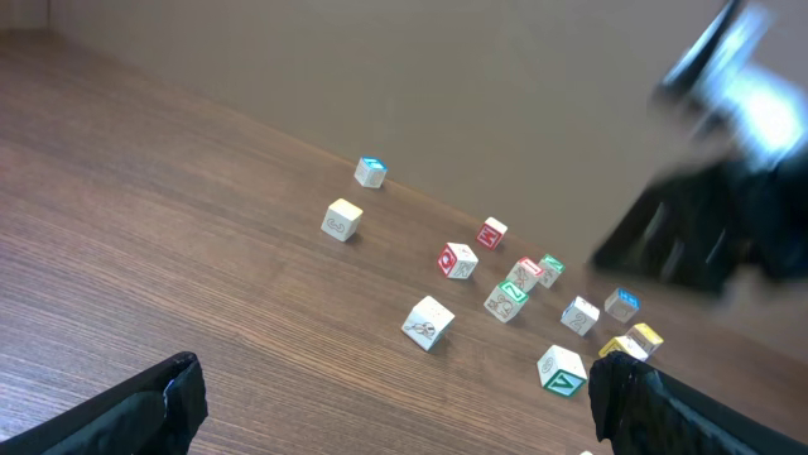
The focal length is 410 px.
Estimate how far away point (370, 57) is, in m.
0.546
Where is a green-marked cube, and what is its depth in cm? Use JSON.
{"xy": [551, 264], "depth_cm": 54.0}
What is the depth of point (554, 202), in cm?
61.3
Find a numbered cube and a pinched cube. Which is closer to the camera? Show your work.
Numbered cube: pixel (562, 373), depth ≈ 36.7 cm
Pinched cube: pixel (456, 259), depth ≈ 45.1 cm
Compare the depths: 36.7 < 45.1
Answer: numbered cube
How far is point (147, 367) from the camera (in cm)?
24.2
